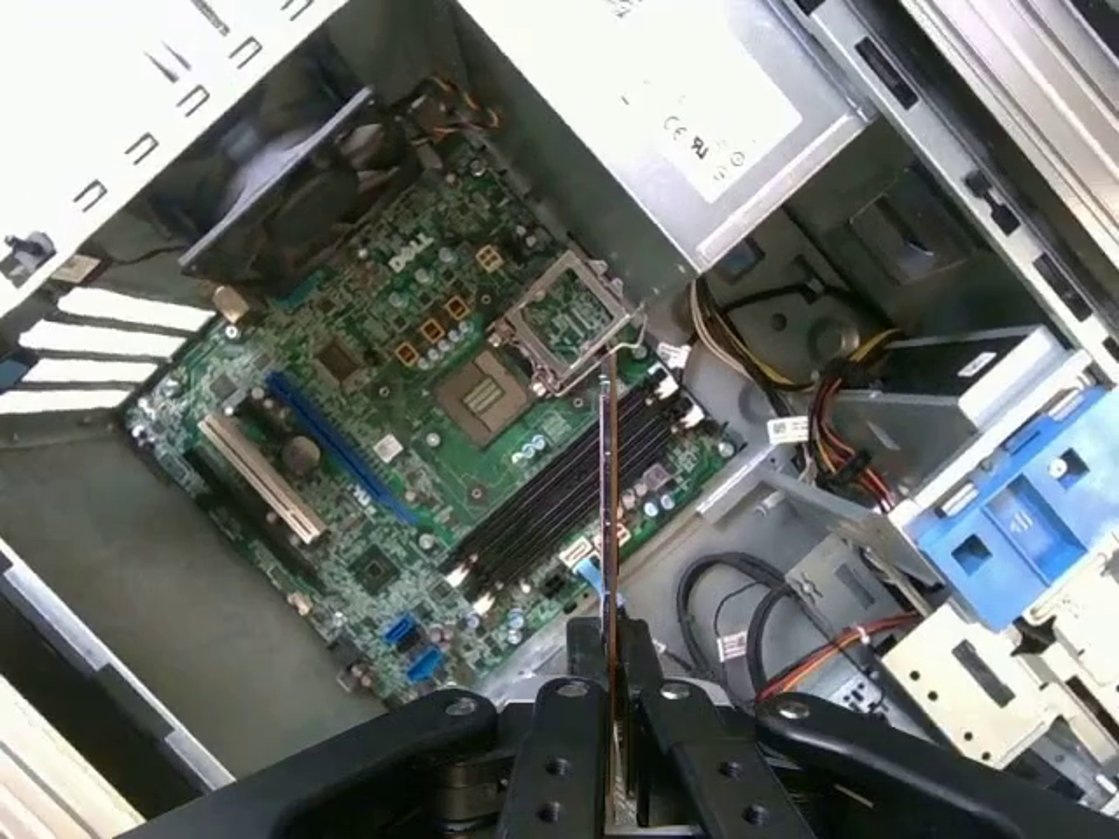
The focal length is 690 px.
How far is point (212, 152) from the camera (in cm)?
22.7
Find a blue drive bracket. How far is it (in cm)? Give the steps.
Position in the image: (1046, 502)
Endpoints: (1000, 451), (1087, 551)
Span in the image = √((1087 − 1000)² + (551 − 451)²) = 133 px
Actual span ≈ 4.4 cm
Distance from the camera = focal length × actual span / span in the image = 690 × 4.4 / 133 = 22.8 cm
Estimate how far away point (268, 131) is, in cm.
23.2
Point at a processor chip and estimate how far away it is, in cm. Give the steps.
Position in the image: (483, 394)
Endpoints: (457, 370), (510, 423)
Span in the image = √((510 − 457)² + (423 − 370)²) = 75 px
Actual span ≈ 4.1 cm
Distance from the camera = focal length × actual span / span in the image = 690 × 4.1 / 75 = 37.7 cm
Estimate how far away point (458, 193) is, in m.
0.371
